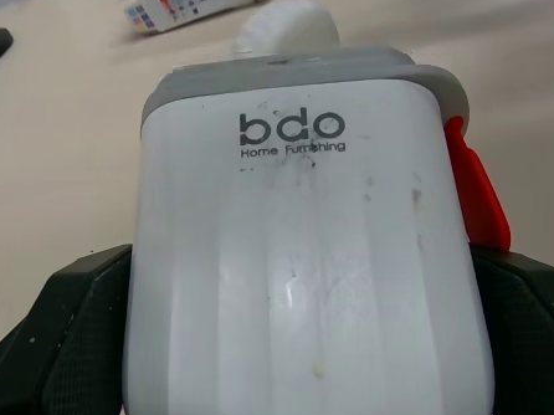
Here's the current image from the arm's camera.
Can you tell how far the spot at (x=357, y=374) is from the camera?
The depth is 2.7 in.
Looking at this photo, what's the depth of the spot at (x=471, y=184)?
The camera is 3.8 in from the spot at (x=471, y=184).
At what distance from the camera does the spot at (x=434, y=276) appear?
Somewhere near 3.0 in.
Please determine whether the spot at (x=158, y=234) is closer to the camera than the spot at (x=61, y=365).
No
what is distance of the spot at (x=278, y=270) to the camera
Somewhere near 3.0 in.
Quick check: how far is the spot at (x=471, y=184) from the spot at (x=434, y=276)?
Just about 1.1 in.
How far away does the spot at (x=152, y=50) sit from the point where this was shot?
About 15.4 in from the camera.
